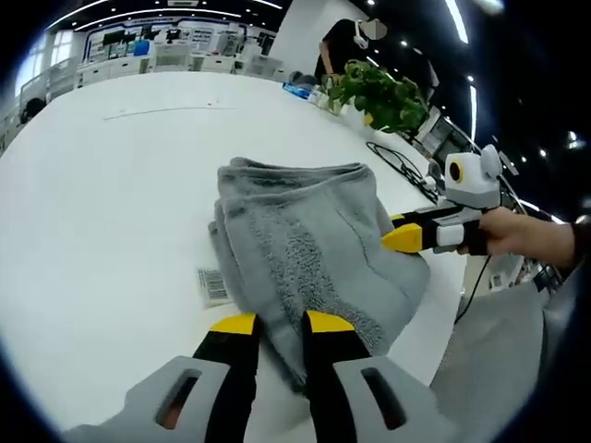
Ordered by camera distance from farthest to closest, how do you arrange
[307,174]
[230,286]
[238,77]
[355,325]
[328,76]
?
1. [238,77]
2. [328,76]
3. [307,174]
4. [230,286]
5. [355,325]

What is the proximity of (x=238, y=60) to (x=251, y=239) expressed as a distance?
2923 millimetres

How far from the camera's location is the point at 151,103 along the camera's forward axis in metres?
0.281

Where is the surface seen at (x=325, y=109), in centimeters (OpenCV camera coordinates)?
(14.1, -46.4, 68.6)

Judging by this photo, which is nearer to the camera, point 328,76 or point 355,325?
point 355,325

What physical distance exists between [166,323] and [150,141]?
0.777ft

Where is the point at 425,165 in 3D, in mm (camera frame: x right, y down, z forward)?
(830, -362, 961)

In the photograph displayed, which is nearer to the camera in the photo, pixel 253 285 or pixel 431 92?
pixel 253 285

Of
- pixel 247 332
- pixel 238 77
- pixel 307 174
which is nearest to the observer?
pixel 247 332

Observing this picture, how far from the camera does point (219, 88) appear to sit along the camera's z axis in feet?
1.551

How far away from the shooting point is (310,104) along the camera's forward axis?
681 millimetres

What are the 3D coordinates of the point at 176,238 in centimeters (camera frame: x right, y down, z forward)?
(-9.2, 1.1, 13.9)

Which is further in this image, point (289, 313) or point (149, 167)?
point (149, 167)

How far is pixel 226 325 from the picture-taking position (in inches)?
3.48

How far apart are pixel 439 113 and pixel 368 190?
22.373 ft

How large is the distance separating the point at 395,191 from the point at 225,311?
0.409 m

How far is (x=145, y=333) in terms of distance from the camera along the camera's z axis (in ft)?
0.277

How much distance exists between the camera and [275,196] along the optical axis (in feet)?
0.471

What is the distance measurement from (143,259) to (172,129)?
8.85 inches

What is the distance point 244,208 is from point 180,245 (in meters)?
0.061

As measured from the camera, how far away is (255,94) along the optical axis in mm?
526

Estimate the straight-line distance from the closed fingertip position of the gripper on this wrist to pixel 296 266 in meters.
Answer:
0.025

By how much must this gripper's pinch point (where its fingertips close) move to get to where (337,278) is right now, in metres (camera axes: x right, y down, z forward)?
(0.035, -0.013, 0.006)

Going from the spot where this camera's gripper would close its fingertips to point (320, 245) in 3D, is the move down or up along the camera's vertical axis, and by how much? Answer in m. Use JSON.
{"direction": "up", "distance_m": 0.036}

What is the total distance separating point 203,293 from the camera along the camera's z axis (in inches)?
4.76

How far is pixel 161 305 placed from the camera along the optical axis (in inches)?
4.02

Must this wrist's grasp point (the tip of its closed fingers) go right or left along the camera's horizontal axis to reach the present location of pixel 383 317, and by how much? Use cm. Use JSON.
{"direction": "right", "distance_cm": 6.9}
